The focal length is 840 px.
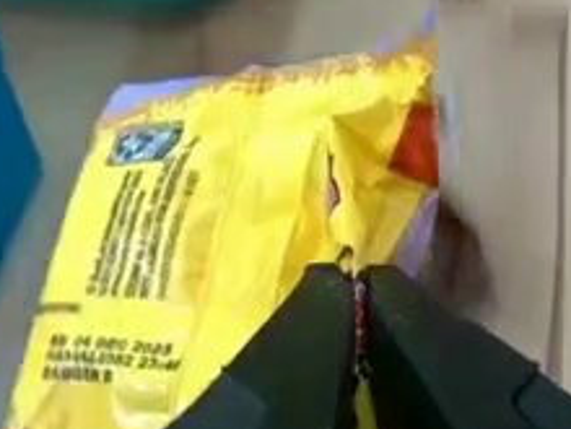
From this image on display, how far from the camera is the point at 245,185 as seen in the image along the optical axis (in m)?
0.127

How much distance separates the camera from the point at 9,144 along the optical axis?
24.1cm

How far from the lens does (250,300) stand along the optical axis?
0.385ft

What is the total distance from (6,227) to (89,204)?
11.8 cm

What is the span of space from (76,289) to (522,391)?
0.079 meters

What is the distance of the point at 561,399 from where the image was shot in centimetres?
7.1

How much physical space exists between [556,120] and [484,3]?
5.3 cm

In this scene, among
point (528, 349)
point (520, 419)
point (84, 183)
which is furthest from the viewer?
point (528, 349)

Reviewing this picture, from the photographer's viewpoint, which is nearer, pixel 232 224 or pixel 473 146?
pixel 232 224

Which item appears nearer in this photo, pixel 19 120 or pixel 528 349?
pixel 528 349

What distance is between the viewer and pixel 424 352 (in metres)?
0.081

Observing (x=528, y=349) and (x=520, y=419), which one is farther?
(x=528, y=349)

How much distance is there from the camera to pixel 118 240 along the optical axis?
0.435 ft

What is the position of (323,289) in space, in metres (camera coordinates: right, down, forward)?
(0.004, 0.008, 0.096)

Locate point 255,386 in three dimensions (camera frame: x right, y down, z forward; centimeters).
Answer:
(-0.3, 1.5, 7.3)

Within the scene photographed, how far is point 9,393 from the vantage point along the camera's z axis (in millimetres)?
225

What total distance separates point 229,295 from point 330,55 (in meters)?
0.163

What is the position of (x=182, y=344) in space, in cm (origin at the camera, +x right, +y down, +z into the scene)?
(-1.4, 1.8, 11.9)

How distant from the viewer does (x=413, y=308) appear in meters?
0.091

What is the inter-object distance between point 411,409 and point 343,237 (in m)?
0.039

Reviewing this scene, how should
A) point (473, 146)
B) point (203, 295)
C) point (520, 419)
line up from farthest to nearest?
point (473, 146) → point (203, 295) → point (520, 419)

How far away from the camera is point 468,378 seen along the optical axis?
75mm

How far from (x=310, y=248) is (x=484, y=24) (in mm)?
170
